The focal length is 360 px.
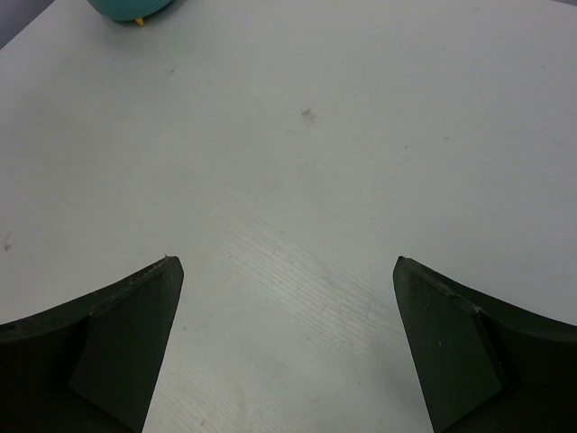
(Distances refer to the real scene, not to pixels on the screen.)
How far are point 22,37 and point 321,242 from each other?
21.86 inches

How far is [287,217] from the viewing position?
1.107 feet

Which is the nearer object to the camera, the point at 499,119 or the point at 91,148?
the point at 499,119

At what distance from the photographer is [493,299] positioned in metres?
0.10

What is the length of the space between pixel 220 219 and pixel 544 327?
300 mm

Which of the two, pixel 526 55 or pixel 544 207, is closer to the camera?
pixel 544 207

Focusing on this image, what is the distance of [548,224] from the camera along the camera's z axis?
11.55 inches

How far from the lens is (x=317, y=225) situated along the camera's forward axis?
0.33 metres

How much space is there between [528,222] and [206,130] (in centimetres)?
32.5

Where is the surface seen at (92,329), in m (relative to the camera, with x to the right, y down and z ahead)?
(-0.045, 0.027, 0.082)

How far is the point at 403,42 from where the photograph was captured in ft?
1.29

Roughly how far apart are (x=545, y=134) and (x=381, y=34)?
0.20 m

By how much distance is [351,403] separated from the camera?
26.8cm

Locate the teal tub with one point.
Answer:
(135,9)

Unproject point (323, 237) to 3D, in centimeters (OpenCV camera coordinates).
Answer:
(3.4, 2.0, 32.3)

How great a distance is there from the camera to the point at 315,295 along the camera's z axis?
0.30 meters

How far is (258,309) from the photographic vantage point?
0.31 m
